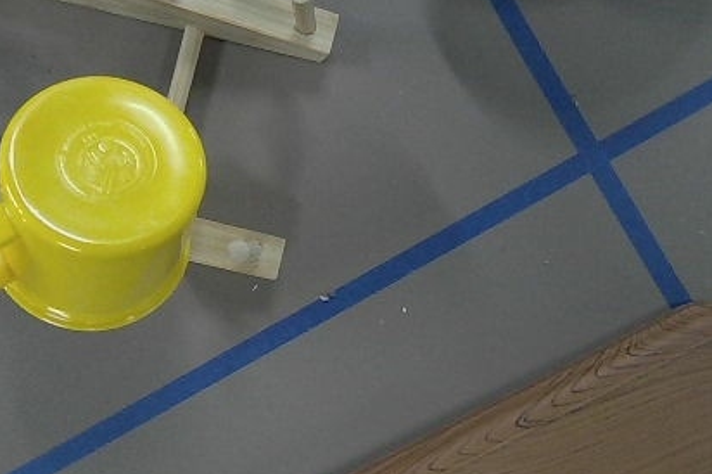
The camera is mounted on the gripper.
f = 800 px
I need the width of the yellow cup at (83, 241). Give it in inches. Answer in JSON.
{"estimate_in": 2.4}
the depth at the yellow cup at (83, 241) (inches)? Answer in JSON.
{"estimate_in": 9.7}
